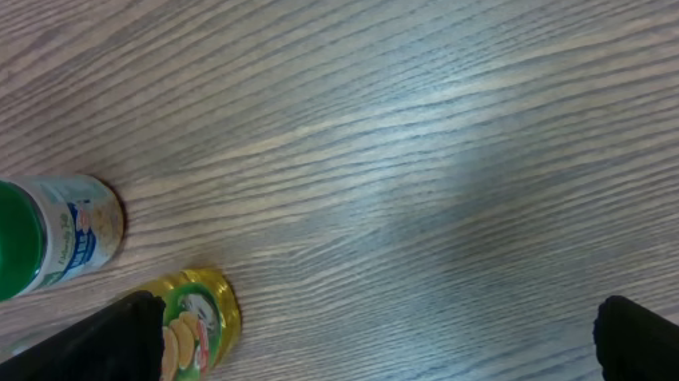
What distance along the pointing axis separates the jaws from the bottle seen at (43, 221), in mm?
Still 121 mm.
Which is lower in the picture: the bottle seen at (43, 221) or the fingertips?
In the picture, the fingertips appear lower than the bottle seen at (43, 221).
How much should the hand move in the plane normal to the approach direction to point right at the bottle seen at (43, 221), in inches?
It's 7.3 in left and 2.2 in down in the gripper's frame.
